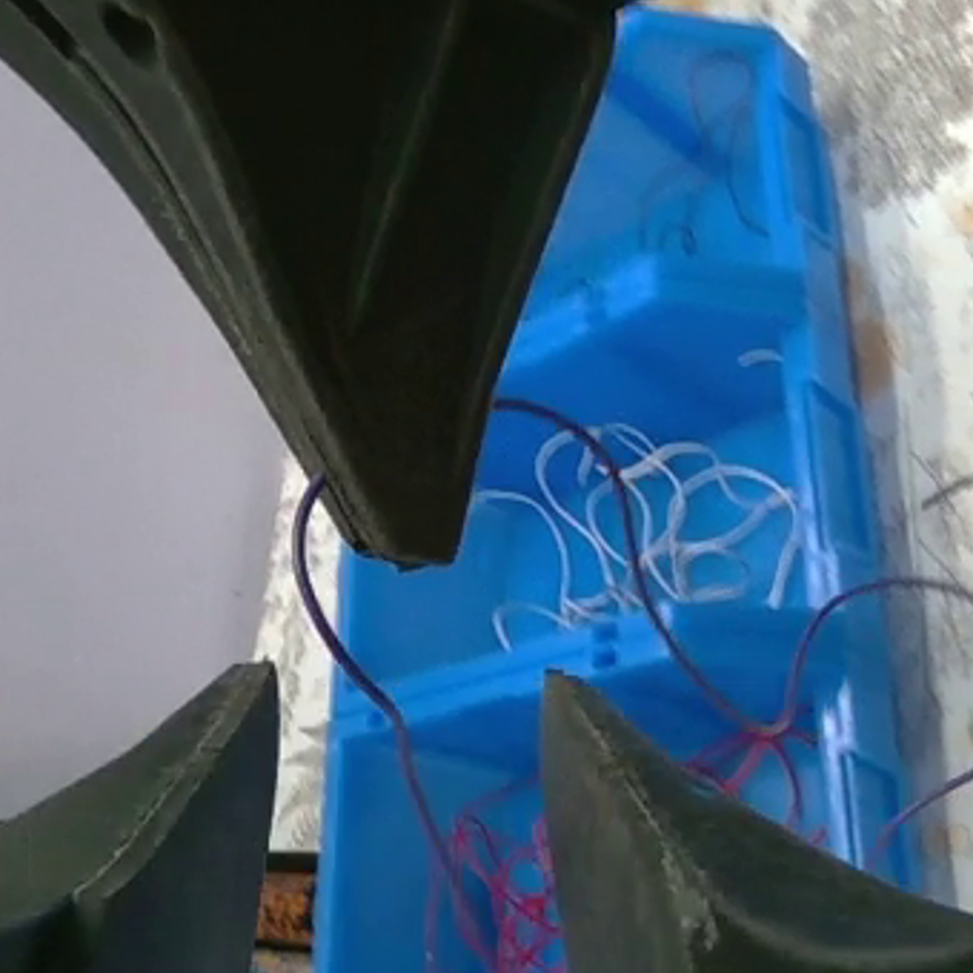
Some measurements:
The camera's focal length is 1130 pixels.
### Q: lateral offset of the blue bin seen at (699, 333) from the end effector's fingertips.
Close to 11.9 centimeters right.

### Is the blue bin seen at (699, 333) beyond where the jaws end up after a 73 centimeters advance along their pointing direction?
Nope

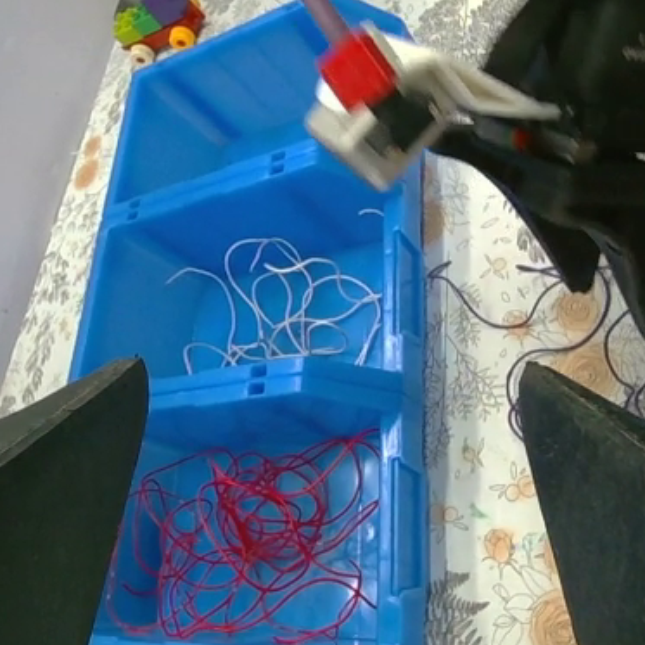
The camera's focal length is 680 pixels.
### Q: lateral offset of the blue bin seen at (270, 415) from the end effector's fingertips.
Close to 4.3 centimeters left.

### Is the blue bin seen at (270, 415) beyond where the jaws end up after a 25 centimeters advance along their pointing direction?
Nope

